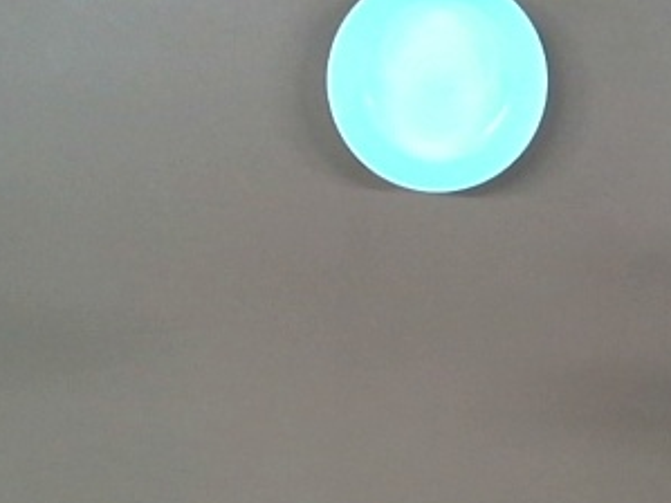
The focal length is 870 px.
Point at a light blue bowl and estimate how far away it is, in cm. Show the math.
Pixel: (436, 59)
Endpoints: (328, 80), (546, 80)
Size in the image = 546 - 328 = 218 px
Physical size: about 12.1 cm
Depth = focal length * physical size / size in the image = 870 * 12.1 / 218 = 48.3 cm
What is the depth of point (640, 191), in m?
0.530
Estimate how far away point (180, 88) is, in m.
0.513
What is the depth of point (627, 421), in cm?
56.1
